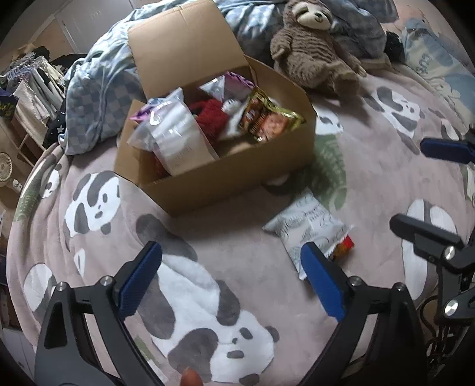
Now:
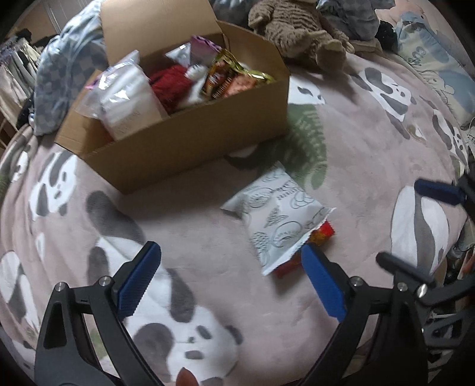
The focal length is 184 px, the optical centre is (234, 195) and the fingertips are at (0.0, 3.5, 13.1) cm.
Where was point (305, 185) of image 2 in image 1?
[329, 207]
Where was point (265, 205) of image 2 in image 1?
[300, 225]
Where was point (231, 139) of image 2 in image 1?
[268, 171]
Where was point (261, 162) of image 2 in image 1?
[292, 189]
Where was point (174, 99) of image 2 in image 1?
[215, 133]
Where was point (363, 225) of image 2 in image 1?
[377, 238]
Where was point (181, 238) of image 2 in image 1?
[228, 255]
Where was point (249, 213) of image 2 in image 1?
[287, 232]
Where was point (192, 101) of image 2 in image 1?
[230, 134]
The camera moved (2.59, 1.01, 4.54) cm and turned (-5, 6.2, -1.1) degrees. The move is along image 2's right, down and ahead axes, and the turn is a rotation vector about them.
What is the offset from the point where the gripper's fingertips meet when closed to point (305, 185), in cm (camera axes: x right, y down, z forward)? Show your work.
Match in image 1: (329, 207)
Lens distortion: too large to triangulate
Depth by eye ≈ 21.4 cm
Right of the camera ≈ 8.7 cm
Down from the camera ≈ -1.2 cm
Offset = (right, down, depth) - fingertips = (8.7, -1.2, 21.4) - (0.0, 3.5, 13.1) = (8.7, -4.7, 8.3) cm
Between the fingers? no
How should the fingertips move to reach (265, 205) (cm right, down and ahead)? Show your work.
Match in image 1: (300, 225)
Lens distortion: too large to triangulate
Depth by eye ≈ 17.0 cm
Right of the camera = (x - centre x) × depth / focal length = (265 - 234) × 17.0 / 184 = 2.9 cm
Down from the camera = (y - centre y) × depth / focal length = (205 - 195) × 17.0 / 184 = 0.9 cm
Offset = (right, down, depth) - fingertips = (2.9, 0.9, 17.0) - (0.0, 3.5, 13.1) = (2.9, -2.6, 3.9) cm
Between the fingers? no
